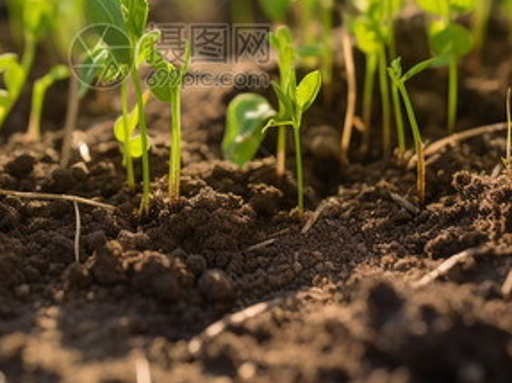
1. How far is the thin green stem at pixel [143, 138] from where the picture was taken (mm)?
311
